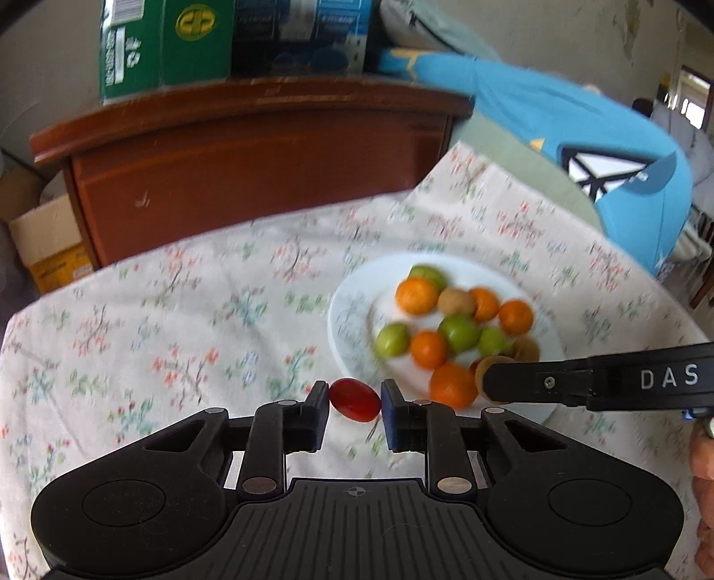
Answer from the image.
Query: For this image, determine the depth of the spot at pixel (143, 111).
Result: 191 mm
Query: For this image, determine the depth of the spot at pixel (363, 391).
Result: 149 mm
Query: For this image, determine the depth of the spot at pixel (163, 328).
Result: 242 mm
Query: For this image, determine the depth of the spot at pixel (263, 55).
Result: 409 mm
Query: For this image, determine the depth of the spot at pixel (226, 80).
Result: 216 mm
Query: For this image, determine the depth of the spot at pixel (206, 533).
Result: 44 mm
